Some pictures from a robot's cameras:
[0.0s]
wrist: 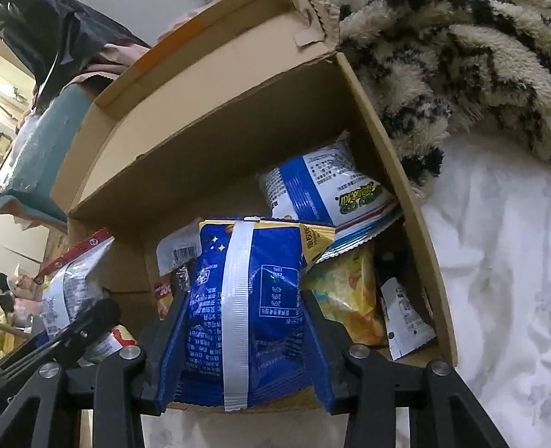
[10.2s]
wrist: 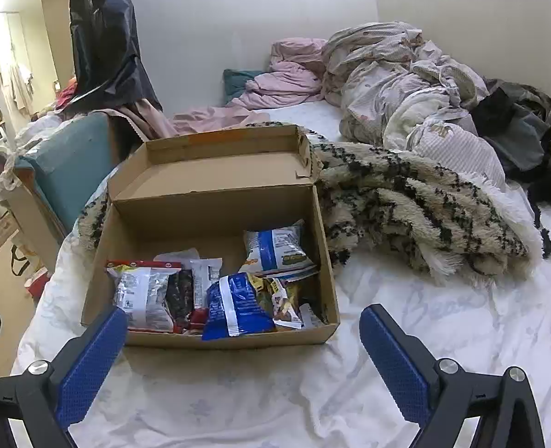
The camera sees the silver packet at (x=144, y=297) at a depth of two hundred ninety-eight millimetres.
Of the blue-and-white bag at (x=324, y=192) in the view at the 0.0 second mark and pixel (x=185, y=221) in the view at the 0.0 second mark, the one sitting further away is pixel (x=185, y=221) in the view at the 0.0 second mark.
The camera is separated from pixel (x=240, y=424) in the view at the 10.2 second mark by two hundred forty-five millimetres.
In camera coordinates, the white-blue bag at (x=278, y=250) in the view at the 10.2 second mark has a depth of three hundred forty-three millimetres.
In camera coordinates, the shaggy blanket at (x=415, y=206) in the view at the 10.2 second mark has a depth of three hundred seventy-eight millimetres.
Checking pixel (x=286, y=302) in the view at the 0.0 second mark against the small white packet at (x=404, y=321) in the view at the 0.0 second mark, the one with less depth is pixel (x=286, y=302) in the view at the 0.0 second mark.
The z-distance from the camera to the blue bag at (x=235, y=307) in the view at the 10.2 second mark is two hundred sixty-four millimetres.
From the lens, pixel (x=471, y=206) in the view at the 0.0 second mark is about one hundred ninety-one millimetres away.
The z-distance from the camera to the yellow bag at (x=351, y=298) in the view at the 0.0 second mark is one hundred seventy-nine millimetres.
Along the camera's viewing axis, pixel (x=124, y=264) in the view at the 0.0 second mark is two hundred eighty-one millimetres out.
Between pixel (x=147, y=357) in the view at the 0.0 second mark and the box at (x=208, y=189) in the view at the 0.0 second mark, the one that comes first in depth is pixel (x=147, y=357) in the view at the 0.0 second mark.
